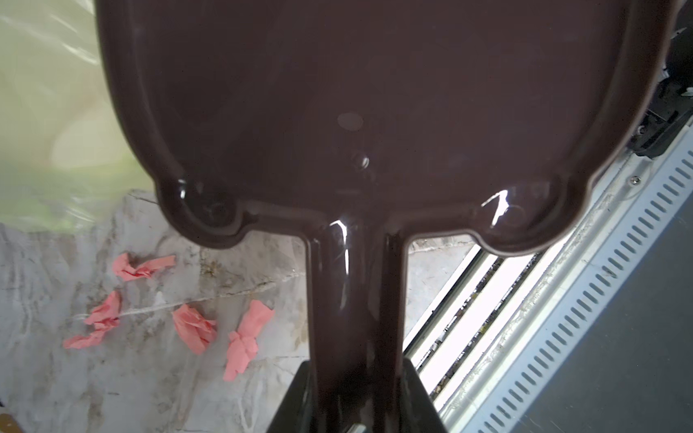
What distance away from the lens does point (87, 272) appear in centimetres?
39.5

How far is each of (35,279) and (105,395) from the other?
0.192 meters

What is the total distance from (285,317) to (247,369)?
7.9cm

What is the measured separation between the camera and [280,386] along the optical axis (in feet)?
1.115

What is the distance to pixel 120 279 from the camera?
387 millimetres

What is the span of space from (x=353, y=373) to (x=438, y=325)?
0.920ft

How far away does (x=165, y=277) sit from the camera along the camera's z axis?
0.377m

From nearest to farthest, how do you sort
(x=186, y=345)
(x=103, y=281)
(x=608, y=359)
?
(x=608, y=359)
(x=186, y=345)
(x=103, y=281)

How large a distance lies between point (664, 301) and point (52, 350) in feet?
2.528

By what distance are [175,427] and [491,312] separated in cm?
42.1

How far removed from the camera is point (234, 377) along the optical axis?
0.348 metres

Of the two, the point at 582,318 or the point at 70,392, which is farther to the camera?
the point at 70,392

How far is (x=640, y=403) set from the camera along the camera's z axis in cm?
28.1

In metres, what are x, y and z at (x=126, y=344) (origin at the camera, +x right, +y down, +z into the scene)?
(-0.298, 0.162, 0.376)

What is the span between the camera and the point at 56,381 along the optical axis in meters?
0.385

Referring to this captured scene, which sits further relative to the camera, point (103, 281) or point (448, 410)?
point (103, 281)

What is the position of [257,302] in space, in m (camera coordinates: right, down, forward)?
(-0.113, 0.103, 0.354)

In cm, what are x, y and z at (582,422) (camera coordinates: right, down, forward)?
(25.7, 20.8, 28.7)

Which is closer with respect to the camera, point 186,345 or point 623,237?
point 623,237

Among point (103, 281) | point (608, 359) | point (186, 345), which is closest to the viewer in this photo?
point (608, 359)

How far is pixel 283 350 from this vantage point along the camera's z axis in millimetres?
344

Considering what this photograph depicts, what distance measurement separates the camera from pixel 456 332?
0.318 meters

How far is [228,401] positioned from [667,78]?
621mm
